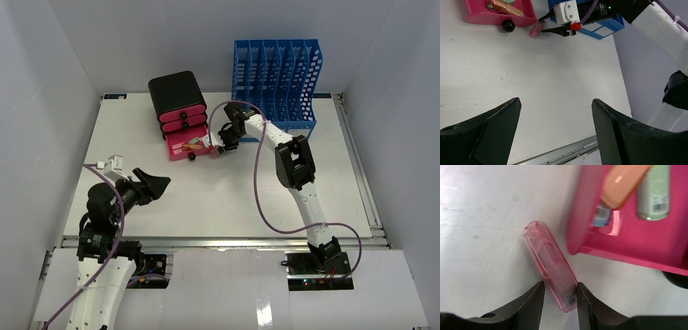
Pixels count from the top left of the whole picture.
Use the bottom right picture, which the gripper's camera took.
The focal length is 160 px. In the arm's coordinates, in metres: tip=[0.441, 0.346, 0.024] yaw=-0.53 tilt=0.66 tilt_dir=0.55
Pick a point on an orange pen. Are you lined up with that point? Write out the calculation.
Orange pen: at (621, 181)
Where the gripper would land if it went straight down: (559, 286)
Offset right in the picture ≈ 0.032 m
Offset up in the picture ≈ 0.082 m
Picture right, in the arm's axes = (cos(yaw), sin(yaw)) = (cos(-0.53), sin(-0.53)) = (0.863, -0.506)
Picture up, in the arm's axes = (-sin(yaw), cos(yaw)) = (0.506, 0.863)
Move = offset right × picture right + offset up × picture up = 0.032 × (0.863, -0.506) + 0.082 × (0.506, 0.863) = (0.069, 0.055) m
Target = tip + move = (0.441, 0.346) + (0.069, 0.055) = (0.510, 0.401) m
Length of the move = √(0.069² + 0.055²) = 0.088 m
Lined up (within 0.02 m)? 0.088 ≥ 0.02, so no
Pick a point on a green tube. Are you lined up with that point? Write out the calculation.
Green tube: at (654, 194)
Where the gripper would land if it went straight down: (559, 286)
Offset right in the picture ≈ 0.079 m
Offset up in the picture ≈ 0.079 m
Picture right, in the arm's axes = (cos(yaw), sin(yaw)) = (cos(-0.53), sin(-0.53)) = (0.863, -0.506)
Picture up, in the arm's axes = (-sin(yaw), cos(yaw)) = (0.506, 0.863)
Move = offset right × picture right + offset up × picture up = 0.079 × (0.863, -0.506) + 0.079 × (0.506, 0.863) = (0.108, 0.028) m
Target = tip + move = (0.441, 0.346) + (0.108, 0.028) = (0.549, 0.374) m
Length of the move = √(0.108² + 0.028²) = 0.112 m
Lined up (within 0.02 m)? 0.112 ≥ 0.02, so no
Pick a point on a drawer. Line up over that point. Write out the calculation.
Drawer: at (633, 249)
Where the gripper would land if it went straight down: (559, 286)
Offset right in the picture ≈ 0.075 m
Offset up in the picture ≈ 0.030 m
Picture right, in the arm's axes = (cos(yaw), sin(yaw)) = (cos(-0.53), sin(-0.53)) = (0.863, -0.506)
Picture up, in the arm's axes = (-sin(yaw), cos(yaw)) = (0.506, 0.863)
Move = offset right × picture right + offset up × picture up = 0.075 × (0.863, -0.506) + 0.030 × (0.506, 0.863) = (0.080, -0.012) m
Target = tip + move = (0.441, 0.346) + (0.080, -0.012) = (0.521, 0.334) m
Length of the move = √(0.080² + (-0.012)²) = 0.081 m
Lined up already (within 0.02 m)? 0.081 ≥ 0.02, so no
